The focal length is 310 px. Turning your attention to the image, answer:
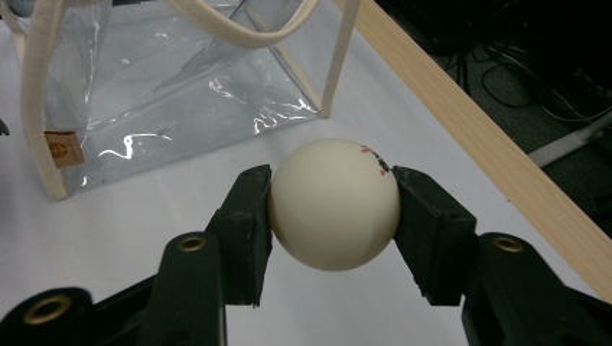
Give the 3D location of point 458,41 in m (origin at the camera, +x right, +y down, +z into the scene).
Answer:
(0.697, -0.601, 1.423)

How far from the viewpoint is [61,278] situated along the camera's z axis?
0.703 ft

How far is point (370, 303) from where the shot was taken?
0.782ft

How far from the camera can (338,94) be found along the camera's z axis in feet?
1.148

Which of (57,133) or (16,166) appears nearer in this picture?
(57,133)

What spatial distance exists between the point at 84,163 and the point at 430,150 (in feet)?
1.059

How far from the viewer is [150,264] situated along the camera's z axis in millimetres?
228

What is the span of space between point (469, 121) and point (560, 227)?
0.149 m

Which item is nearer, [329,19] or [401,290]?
[401,290]

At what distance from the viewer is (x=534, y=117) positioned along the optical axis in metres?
1.347

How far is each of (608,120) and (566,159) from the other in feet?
0.638

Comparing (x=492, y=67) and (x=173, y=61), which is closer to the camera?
(x=173, y=61)

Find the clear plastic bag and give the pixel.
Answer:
(165,80)

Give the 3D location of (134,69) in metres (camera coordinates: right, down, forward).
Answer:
(-0.175, -0.106, 0.321)

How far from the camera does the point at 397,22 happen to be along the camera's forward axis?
60.90 inches

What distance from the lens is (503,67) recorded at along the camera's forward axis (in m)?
1.498

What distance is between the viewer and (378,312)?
236 millimetres

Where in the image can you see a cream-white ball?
(334,203)

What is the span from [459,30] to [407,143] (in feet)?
4.474
